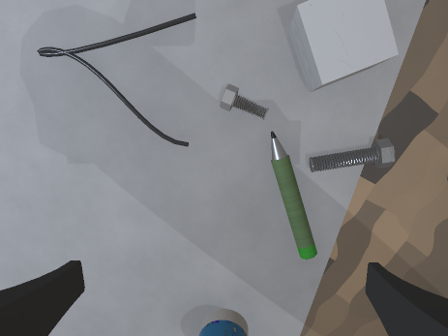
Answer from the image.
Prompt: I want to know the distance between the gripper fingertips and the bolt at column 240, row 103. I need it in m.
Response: I estimate 0.142 m.

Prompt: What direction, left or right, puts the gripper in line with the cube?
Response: Should be right.

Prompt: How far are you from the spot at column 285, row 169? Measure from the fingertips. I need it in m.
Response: Close to 0.128 m.

